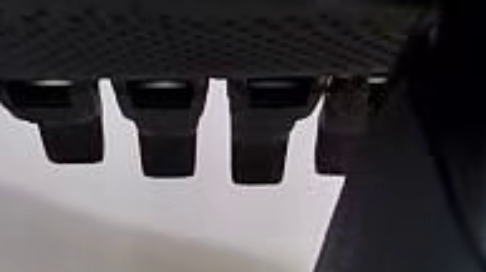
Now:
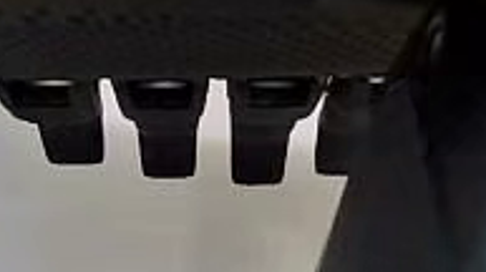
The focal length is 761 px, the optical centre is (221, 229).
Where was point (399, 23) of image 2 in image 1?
on the gripper
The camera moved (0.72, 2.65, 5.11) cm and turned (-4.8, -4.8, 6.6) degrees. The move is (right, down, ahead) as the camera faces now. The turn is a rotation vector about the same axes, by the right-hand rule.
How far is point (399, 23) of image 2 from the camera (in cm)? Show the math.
Same point in image 1: it moves with the camera, so can't triangulate
Depth by eye ≈ 7.5 cm
